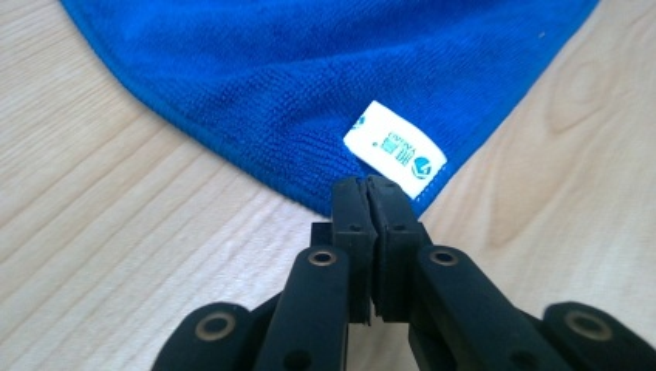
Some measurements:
depth reading for pixel (435, 334) (m)	0.067
farther from viewpoint pixel (203, 340) vs pixel (435, 79)	pixel (435, 79)
pixel (551, 99) z distance from camera (m)	0.139
measured distance pixel (528, 254) to pixel (435, 79) (m)	0.070
pixel (138, 124) depth from viewpoint (m)	0.127
pixel (523, 203) range from camera (m)	0.121
